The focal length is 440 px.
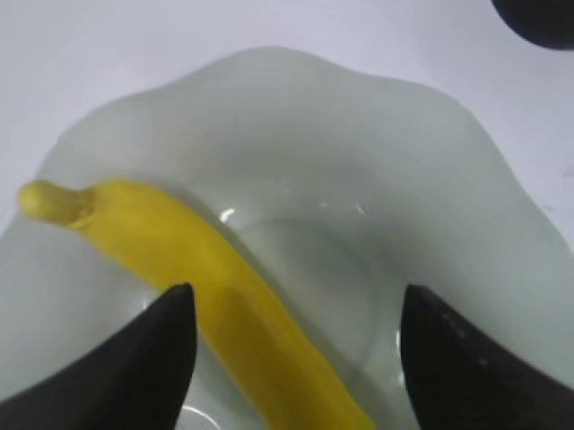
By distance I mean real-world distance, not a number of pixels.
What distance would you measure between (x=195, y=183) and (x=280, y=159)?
3.9cm

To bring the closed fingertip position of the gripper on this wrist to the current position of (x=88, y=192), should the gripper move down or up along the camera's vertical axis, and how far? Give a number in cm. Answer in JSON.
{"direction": "up", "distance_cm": 3.8}

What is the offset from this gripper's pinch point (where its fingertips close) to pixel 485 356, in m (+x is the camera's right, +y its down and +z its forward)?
(0.034, -0.006, -0.037)

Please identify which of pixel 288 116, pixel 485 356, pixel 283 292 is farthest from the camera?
pixel 283 292

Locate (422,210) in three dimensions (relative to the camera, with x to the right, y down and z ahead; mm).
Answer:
(58, 5, 190)

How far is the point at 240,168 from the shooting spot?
200 mm

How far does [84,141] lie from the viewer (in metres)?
0.163

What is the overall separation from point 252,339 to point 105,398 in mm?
106

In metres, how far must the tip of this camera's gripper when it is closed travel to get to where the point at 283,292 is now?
0.089

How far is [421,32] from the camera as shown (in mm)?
223

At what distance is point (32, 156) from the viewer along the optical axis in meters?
0.212

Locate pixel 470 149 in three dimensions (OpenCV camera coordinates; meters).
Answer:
(0.084, -0.023, 0.204)

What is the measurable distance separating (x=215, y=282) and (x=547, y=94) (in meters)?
0.185

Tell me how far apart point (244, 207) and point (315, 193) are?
0.113ft

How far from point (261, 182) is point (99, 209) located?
3.01 inches

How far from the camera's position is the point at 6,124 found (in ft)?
0.702

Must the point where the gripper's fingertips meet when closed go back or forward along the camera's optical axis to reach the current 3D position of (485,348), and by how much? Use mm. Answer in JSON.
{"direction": "back", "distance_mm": 34}

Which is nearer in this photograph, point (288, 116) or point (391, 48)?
point (288, 116)

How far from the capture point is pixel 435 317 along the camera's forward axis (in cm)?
9.8

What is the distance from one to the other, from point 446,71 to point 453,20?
27mm

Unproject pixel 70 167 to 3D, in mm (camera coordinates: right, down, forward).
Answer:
(-79, -11, 163)

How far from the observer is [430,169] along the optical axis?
0.622 feet

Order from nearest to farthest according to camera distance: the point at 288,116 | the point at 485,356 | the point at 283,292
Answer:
1. the point at 485,356
2. the point at 288,116
3. the point at 283,292

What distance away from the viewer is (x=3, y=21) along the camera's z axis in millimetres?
219

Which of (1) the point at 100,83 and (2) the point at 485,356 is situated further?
(1) the point at 100,83

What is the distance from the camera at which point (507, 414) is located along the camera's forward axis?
66 millimetres
